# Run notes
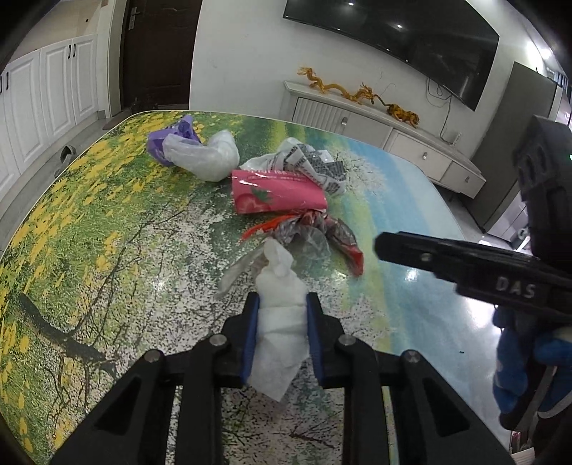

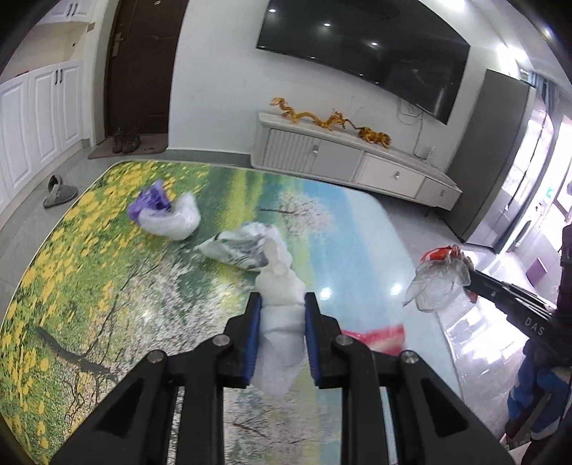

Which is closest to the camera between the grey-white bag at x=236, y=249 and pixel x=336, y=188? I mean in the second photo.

the grey-white bag at x=236, y=249

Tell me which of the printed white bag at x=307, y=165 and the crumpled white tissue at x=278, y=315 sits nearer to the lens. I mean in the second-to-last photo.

the crumpled white tissue

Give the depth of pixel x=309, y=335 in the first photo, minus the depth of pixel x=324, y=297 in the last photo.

-14.0 centimeters

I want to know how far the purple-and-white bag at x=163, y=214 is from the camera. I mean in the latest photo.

20.4 centimeters

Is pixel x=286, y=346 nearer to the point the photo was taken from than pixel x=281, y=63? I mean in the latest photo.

yes

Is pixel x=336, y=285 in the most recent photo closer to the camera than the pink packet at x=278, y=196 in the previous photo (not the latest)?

no

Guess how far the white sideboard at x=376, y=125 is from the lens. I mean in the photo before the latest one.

103.1 centimeters

